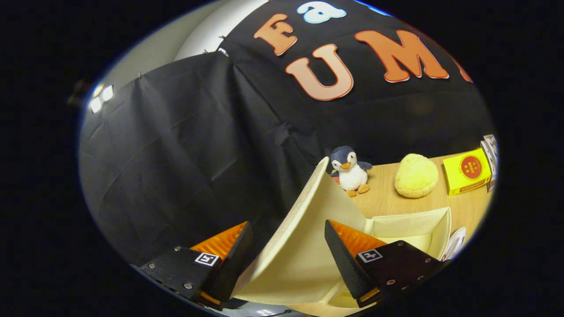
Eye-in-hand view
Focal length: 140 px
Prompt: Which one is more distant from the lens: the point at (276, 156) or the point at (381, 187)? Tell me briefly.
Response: The point at (276, 156) is the more distant one.

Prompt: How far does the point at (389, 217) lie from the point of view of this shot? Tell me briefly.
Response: Around 23.6 centimetres.

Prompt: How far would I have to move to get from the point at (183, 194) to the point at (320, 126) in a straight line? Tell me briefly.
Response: Somewhere around 89.1 centimetres.

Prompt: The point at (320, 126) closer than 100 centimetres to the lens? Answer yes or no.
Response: Yes

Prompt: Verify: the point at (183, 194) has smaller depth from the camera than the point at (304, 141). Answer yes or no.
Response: Yes

